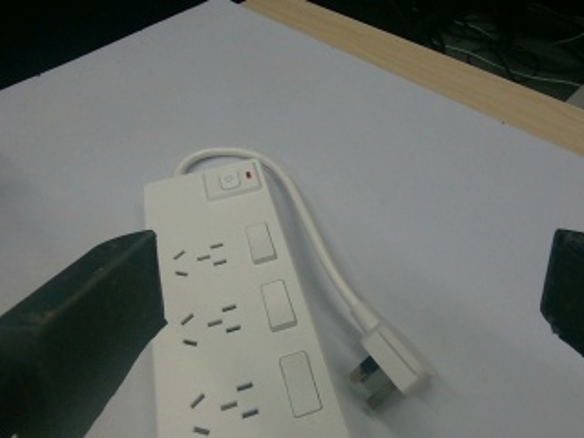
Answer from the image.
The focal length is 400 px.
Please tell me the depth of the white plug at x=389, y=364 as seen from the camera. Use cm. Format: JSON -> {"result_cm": 18.8}
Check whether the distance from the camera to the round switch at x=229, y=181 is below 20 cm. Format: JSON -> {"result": false}
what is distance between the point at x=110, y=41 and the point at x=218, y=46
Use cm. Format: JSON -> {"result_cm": 19.3}
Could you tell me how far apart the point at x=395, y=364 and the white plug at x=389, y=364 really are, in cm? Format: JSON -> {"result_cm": 0.3}
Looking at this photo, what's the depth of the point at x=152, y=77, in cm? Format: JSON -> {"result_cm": 41.6}
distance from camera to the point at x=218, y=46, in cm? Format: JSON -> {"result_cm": 44.9}
